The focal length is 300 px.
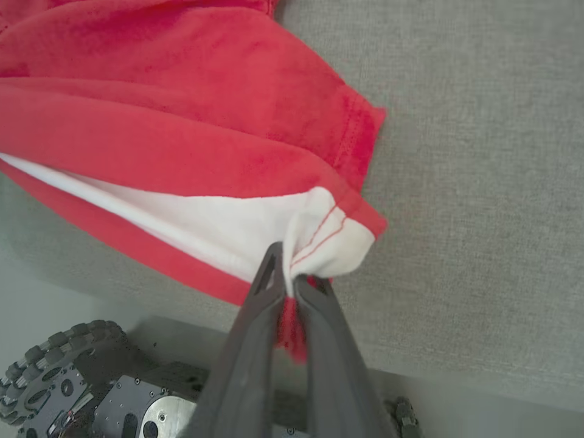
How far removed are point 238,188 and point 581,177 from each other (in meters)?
0.174

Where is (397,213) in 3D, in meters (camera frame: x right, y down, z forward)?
(0.057, -0.003, 0.160)

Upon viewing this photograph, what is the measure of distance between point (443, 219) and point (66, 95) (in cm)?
23.6

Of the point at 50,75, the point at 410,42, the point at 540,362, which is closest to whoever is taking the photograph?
the point at 540,362

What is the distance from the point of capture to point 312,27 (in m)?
0.179

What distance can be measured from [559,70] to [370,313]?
159mm

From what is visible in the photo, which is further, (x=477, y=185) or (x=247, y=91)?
(x=247, y=91)

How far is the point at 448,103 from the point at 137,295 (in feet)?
0.738

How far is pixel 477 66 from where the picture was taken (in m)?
0.157

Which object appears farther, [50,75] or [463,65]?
[50,75]

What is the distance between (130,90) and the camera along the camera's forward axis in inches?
7.49

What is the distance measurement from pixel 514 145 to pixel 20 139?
28.4 centimetres

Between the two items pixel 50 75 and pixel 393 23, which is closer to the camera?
pixel 393 23

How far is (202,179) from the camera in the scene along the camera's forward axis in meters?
0.164

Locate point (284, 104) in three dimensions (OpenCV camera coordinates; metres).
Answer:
(-0.004, -0.063, 0.169)

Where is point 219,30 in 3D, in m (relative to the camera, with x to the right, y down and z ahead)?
(-0.044, -0.113, 0.186)

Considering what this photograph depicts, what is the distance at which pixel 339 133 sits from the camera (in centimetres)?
17.0

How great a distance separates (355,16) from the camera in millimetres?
174

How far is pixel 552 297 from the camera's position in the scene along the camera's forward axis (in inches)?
5.50

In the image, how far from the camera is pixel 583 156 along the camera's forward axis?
0.464 feet

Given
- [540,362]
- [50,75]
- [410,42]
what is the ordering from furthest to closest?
[50,75] → [410,42] → [540,362]

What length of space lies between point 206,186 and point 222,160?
17 millimetres

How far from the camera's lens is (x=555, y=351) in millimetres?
137
